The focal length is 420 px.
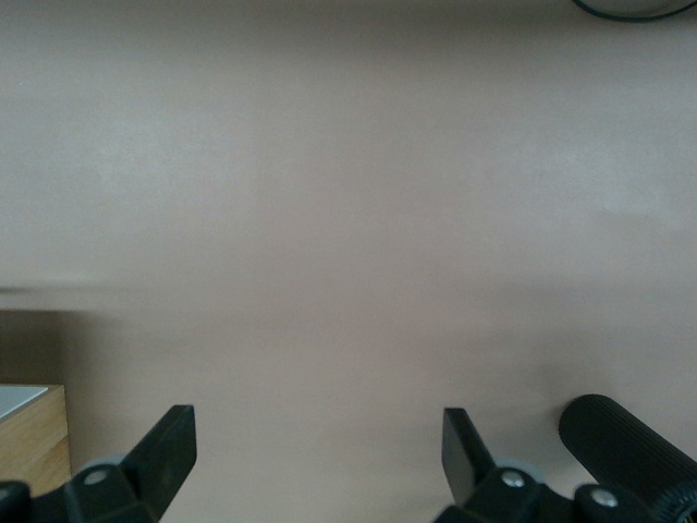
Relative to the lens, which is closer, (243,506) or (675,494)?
(675,494)

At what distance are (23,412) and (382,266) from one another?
48.7cm

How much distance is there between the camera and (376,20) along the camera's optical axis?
522 mm

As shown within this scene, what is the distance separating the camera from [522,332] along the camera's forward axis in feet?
1.905

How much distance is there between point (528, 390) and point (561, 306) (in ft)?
0.418

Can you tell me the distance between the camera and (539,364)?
58.7 cm

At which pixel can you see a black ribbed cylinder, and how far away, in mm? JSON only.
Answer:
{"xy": [626, 446], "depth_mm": 495}

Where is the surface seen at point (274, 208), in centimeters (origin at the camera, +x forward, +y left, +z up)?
(55.4, 10.0, 7.2)

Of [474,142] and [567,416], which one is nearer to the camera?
[474,142]

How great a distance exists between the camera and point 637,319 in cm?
57.9

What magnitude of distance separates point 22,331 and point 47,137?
0.266m

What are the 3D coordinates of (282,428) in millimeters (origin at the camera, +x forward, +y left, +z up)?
(597, 98, -235)

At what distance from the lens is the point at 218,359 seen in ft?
1.910

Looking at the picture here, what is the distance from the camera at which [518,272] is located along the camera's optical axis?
569 mm

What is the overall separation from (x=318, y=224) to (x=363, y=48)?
9.02 inches

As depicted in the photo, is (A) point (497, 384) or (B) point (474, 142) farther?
(A) point (497, 384)

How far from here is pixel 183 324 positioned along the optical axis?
22.63 inches

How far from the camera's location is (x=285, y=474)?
60.8 centimetres
